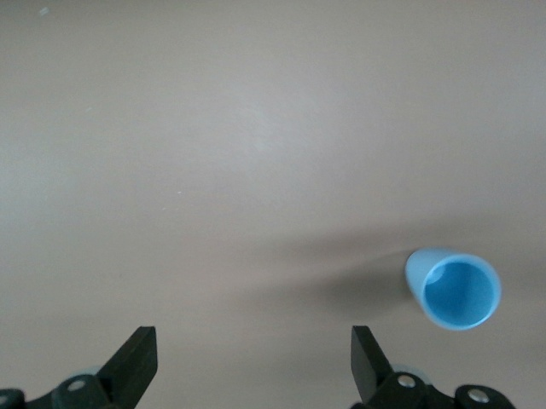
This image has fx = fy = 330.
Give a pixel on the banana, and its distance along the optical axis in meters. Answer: not visible
